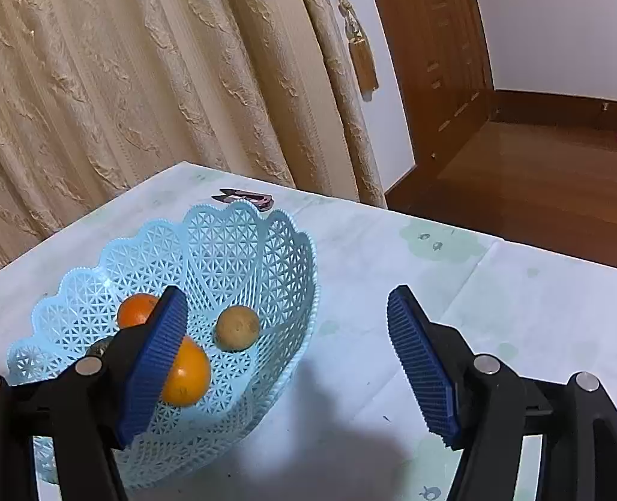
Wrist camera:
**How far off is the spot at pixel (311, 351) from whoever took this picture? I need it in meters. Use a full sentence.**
The spot at pixel (311, 351) has a depth from the camera of 0.202 m.

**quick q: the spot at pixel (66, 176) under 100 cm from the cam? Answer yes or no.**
Yes

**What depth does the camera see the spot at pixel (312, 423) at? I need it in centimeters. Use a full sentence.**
The range from the camera to the spot at pixel (312, 423) is 16.5 cm.

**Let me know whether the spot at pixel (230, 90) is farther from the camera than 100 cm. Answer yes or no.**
No

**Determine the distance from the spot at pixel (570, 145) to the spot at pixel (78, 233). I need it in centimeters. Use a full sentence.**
The actual distance between the spot at pixel (570, 145) and the spot at pixel (78, 233) is close to 211.0 cm.

